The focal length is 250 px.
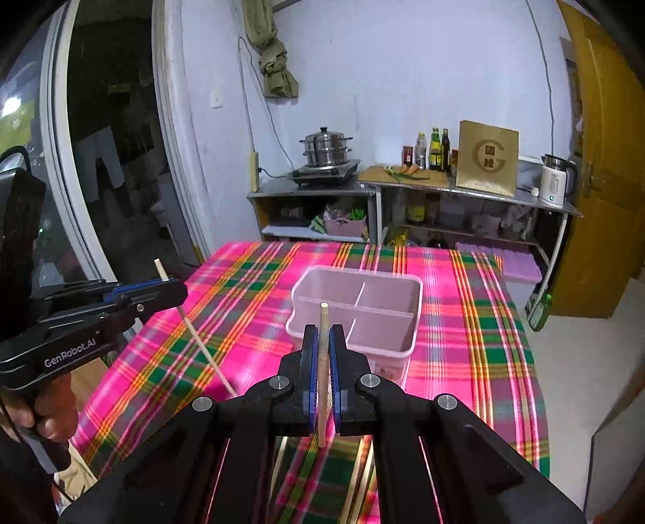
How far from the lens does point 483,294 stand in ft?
1.386

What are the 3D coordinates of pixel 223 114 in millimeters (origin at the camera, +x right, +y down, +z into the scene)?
(-516, -832, 1057)

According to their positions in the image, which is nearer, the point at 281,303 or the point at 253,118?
the point at 281,303

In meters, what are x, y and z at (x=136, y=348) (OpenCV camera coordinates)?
(-0.397, 0.168, 0.407)

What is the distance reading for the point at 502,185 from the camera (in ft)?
2.772

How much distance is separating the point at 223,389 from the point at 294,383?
0.321m

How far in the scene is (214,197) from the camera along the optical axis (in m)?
1.163

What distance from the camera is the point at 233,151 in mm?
1185

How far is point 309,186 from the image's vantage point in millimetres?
1263

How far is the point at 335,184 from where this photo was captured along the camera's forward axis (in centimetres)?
120.8

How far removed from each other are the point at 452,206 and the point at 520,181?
1.526 ft

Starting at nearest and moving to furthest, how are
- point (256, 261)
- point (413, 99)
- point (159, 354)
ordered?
point (159, 354) < point (256, 261) < point (413, 99)

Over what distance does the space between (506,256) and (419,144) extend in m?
0.830

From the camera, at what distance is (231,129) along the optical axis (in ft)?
3.712

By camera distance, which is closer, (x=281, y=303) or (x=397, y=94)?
(x=281, y=303)

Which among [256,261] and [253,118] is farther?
[253,118]

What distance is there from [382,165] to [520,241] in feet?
3.235

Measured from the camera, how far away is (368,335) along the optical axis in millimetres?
292

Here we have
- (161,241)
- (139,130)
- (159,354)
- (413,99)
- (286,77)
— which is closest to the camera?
(159,354)

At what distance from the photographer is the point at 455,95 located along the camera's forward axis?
3.305ft

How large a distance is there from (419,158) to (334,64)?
81.5 cm

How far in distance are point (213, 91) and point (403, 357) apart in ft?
4.585

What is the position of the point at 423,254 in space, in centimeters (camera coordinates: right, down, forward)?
(25.5, -4.0, 58.0)
